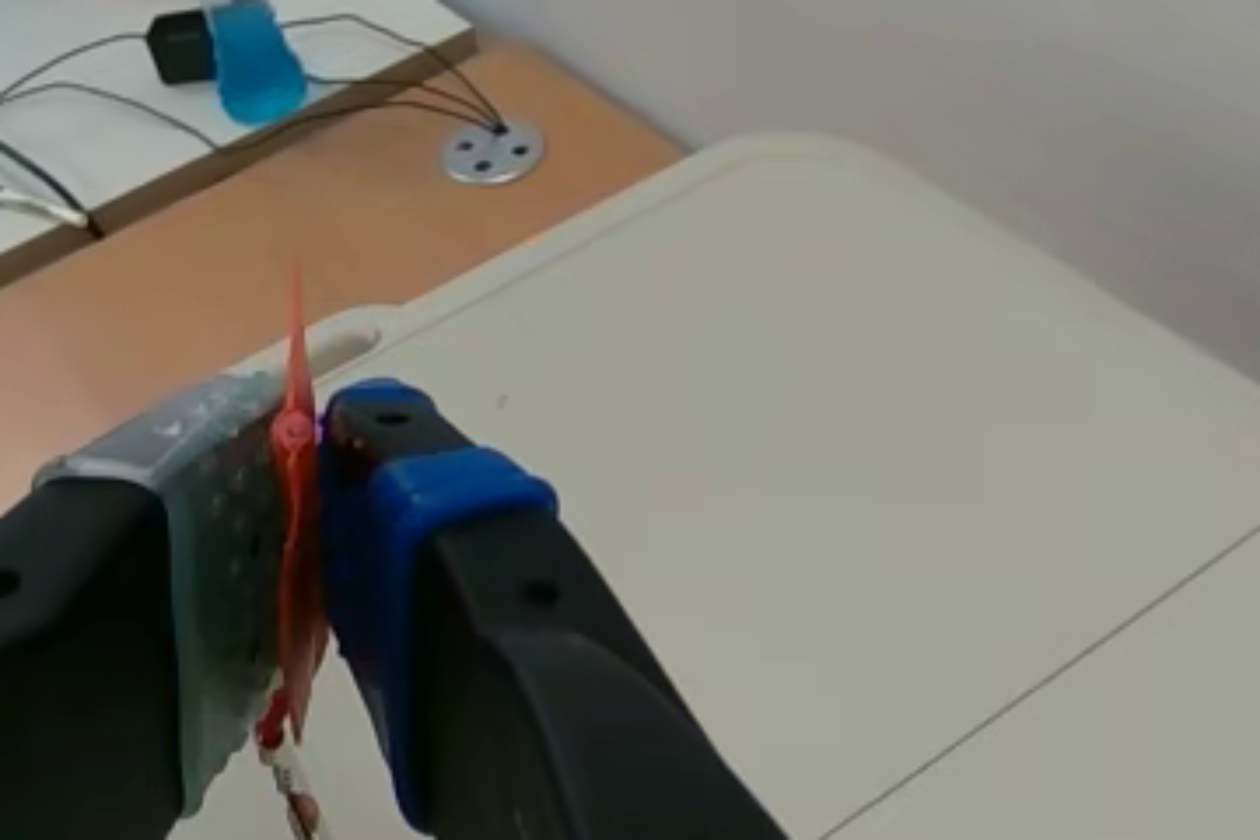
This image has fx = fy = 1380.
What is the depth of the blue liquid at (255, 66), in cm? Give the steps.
Actual size ≈ 9.4 cm
Opposite edges: (233, 1), (273, 120)
Apparent size = sqrt((273 - 233)^2 + (120 - 1)^2) = 126 px
Distance from the camera = focal length * actual size / apparent size = 1380 * 9.4 / 126 = 103.0 cm
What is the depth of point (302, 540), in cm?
12.4
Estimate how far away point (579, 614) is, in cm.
8.9
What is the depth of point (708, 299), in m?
0.531
